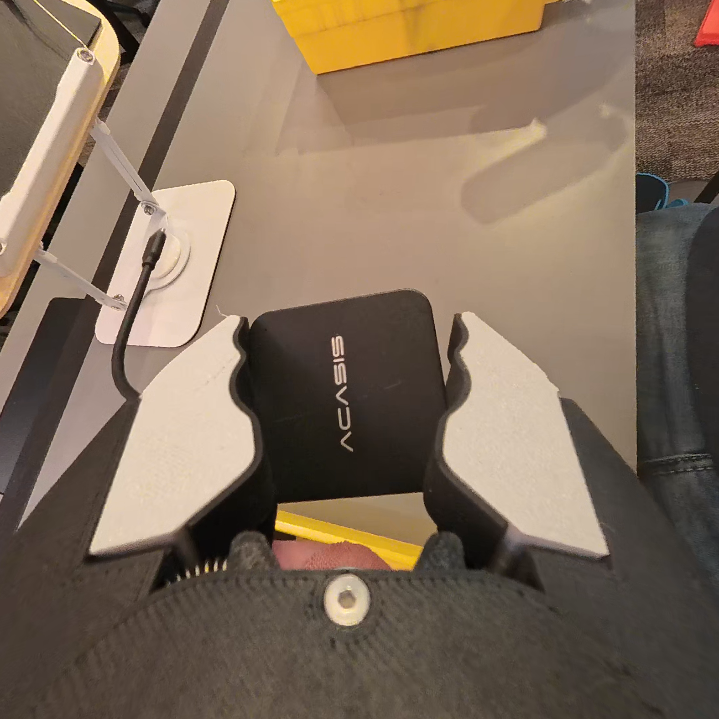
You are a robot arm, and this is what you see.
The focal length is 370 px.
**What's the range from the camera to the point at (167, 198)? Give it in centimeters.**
about 48.8 cm

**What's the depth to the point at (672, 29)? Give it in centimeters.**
about 108.0 cm

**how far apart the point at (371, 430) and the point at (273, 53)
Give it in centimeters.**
about 62.5 cm

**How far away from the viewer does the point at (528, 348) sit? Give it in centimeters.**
about 29.3 cm

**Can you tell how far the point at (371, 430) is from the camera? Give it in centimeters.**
about 10.8 cm

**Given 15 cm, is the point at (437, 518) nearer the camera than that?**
yes

